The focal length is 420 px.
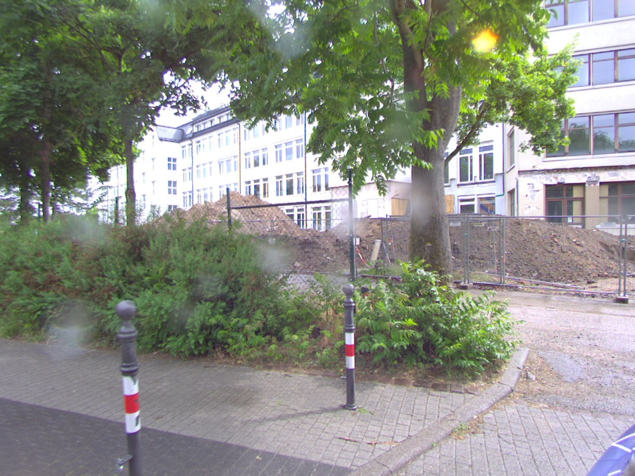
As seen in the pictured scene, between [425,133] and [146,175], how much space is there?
7475 cm

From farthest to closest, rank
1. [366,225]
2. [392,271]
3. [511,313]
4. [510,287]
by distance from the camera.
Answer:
[366,225], [510,287], [511,313], [392,271]

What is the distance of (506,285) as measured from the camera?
40.1 feet

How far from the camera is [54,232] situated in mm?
6524

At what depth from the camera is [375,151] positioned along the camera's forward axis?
4.61 m

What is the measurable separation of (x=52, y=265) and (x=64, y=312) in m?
0.77

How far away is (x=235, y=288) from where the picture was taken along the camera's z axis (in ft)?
18.0

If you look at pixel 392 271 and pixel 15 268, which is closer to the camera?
pixel 392 271

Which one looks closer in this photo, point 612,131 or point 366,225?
point 366,225

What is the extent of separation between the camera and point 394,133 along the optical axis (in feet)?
14.0

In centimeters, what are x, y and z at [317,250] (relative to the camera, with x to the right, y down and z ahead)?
(-3, 47, 1727)

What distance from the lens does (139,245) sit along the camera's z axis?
631 cm

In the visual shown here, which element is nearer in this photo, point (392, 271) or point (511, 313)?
point (392, 271)

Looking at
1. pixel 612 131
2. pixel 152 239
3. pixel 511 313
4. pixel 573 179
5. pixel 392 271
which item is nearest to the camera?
pixel 392 271

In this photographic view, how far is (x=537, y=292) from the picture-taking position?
11.6m

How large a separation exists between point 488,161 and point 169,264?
139 ft

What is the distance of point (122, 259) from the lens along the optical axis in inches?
235

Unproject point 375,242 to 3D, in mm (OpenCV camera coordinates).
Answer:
(2063, 172, 15350)

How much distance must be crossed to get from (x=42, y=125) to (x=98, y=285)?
5530 millimetres

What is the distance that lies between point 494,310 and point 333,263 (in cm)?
828

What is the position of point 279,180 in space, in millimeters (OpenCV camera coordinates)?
(-4933, -7068, 53496)

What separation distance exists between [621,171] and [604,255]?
1343 centimetres

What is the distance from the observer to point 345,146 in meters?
4.82
